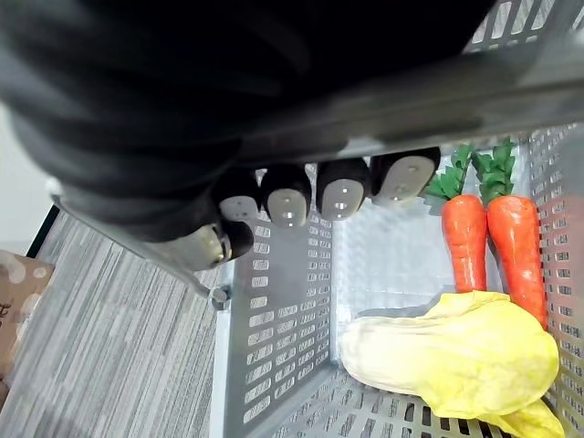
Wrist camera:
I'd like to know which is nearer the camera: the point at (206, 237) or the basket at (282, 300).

point at (206, 237)

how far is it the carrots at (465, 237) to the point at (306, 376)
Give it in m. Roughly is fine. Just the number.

0.22

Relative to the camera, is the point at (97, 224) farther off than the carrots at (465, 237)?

Nope.

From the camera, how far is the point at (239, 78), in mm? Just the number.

54

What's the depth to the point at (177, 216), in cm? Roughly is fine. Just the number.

7

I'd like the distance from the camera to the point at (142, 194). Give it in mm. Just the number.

64

